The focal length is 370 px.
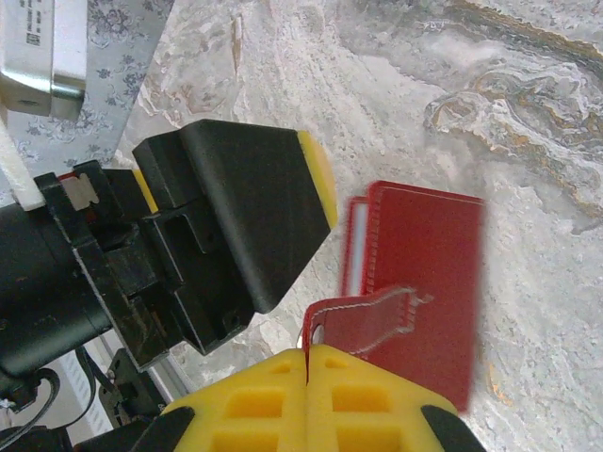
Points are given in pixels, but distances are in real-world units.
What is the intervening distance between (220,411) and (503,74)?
0.207 m

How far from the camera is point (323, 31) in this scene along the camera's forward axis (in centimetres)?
25.8

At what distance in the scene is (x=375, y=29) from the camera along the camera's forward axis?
0.771 feet

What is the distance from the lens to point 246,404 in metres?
0.073

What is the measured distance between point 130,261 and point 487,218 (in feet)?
0.555

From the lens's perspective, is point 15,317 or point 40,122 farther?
point 40,122

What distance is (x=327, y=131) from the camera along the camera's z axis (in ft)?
0.823

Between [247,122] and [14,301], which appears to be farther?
[247,122]

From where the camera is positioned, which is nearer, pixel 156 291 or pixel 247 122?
pixel 156 291

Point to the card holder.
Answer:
[424,273]

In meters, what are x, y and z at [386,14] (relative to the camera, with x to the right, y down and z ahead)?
(0.053, -0.134, 0.231)

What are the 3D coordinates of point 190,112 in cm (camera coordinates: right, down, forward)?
(-10.3, -10.5, 33.7)

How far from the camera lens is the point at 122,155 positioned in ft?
1.317

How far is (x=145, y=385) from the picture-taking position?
33.9 cm

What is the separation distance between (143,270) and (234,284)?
2.7cm

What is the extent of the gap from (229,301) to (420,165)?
0.483 ft

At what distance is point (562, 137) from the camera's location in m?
0.174

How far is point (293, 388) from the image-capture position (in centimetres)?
7.0
